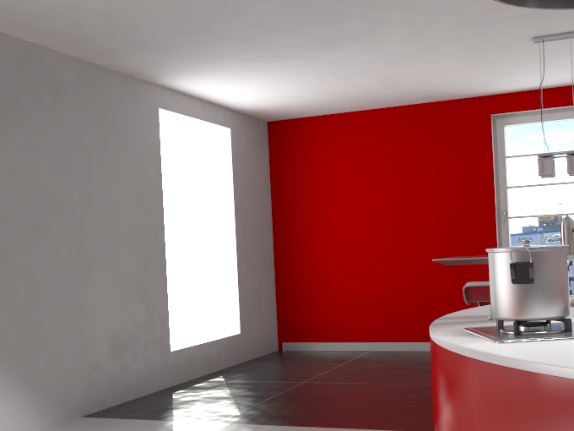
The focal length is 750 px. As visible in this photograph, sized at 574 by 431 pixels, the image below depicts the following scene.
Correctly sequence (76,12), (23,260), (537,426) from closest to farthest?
1. (537,426)
2. (76,12)
3. (23,260)

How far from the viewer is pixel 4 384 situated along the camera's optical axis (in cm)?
473

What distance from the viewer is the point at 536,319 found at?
164 cm

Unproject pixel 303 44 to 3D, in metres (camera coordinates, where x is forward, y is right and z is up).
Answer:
(5.49, 0.12, 1.23)

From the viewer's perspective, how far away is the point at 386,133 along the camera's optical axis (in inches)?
316

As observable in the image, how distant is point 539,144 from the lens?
7487mm

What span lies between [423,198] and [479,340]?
629 centimetres

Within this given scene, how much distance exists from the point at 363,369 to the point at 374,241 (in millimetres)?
1718

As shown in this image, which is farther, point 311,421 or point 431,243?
point 431,243

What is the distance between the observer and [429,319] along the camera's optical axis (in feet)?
25.5

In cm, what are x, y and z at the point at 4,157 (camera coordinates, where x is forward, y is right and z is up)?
(489, -180, 37)

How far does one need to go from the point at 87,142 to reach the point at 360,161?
11.0ft

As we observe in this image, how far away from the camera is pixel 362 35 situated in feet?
17.5

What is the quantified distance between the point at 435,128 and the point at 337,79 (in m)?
1.61

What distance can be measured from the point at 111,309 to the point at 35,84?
173 cm

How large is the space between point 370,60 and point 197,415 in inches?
120

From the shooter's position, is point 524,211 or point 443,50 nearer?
point 443,50

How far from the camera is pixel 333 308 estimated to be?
8201 mm

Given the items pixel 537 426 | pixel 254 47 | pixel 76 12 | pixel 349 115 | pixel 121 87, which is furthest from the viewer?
pixel 349 115

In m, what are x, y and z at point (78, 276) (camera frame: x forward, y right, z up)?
(5.44, -1.50, -0.44)

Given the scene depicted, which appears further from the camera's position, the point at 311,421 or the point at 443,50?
the point at 443,50

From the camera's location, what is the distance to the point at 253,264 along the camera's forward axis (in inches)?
316

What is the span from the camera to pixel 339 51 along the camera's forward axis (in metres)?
5.73
